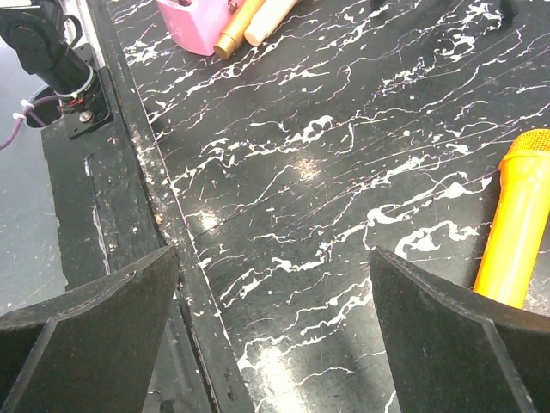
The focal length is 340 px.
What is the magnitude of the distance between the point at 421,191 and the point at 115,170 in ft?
1.21

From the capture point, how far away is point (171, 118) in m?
0.45

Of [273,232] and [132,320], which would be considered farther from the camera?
[273,232]

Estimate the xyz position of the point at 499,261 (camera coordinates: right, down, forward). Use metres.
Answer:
(0.172, 0.040, 0.256)

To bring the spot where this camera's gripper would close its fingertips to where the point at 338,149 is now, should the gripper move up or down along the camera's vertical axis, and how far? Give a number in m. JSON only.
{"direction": "up", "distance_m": 0.086}

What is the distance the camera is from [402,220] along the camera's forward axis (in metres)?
0.32

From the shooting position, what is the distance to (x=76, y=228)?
40.8 cm

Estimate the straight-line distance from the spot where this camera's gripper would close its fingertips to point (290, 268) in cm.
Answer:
18.0

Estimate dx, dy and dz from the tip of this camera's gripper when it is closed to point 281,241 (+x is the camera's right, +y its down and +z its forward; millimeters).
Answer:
(7, 12, 189)

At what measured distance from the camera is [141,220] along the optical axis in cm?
39.4

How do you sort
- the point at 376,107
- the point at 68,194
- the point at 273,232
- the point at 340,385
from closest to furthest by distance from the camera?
the point at 340,385
the point at 273,232
the point at 376,107
the point at 68,194

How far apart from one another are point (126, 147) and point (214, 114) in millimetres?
129

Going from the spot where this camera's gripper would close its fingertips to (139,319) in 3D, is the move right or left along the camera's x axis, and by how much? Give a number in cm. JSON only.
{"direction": "left", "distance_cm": 4.2}

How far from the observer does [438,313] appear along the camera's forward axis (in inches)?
3.39

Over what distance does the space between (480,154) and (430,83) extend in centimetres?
10.3

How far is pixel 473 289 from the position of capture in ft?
0.92

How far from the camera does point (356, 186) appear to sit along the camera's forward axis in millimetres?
344

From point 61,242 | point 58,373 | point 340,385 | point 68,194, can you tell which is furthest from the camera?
point 68,194

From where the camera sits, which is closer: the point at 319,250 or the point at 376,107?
the point at 319,250

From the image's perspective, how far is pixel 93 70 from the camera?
51.0 centimetres

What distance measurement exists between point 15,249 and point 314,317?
381 mm

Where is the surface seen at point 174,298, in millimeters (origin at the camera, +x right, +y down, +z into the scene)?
(-103, 90, 344)

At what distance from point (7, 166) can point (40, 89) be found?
5.92 inches

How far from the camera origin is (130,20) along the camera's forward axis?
57.3 cm

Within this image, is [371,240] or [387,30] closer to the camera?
[371,240]

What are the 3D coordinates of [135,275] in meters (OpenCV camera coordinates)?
(-0.044, 0.021, 0.106)

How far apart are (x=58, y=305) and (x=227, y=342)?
0.25 meters
